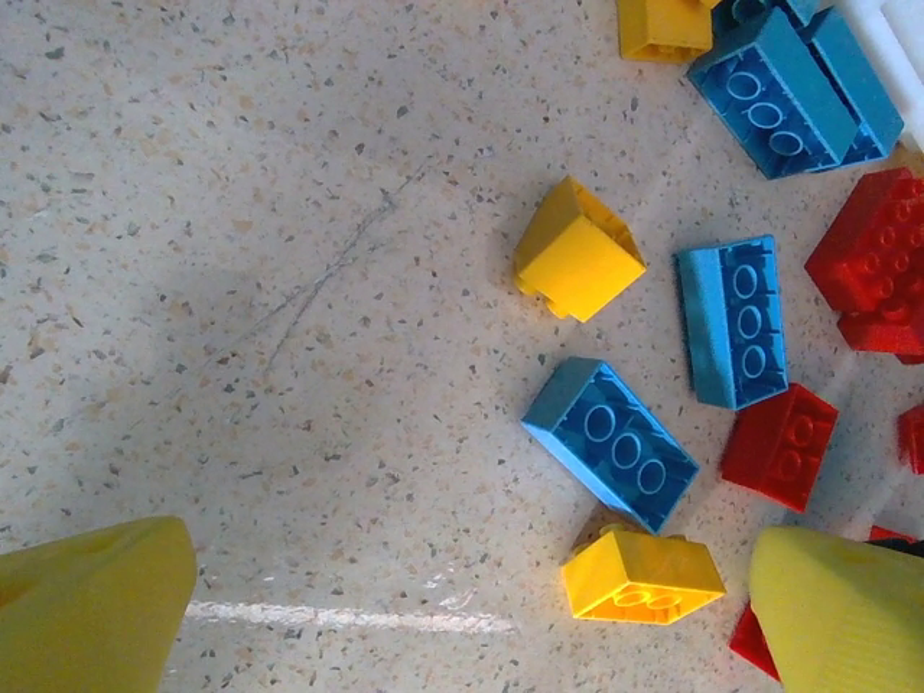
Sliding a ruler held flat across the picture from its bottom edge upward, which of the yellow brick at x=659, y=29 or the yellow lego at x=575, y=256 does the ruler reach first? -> the yellow lego
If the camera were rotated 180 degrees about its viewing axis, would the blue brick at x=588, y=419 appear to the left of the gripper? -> yes
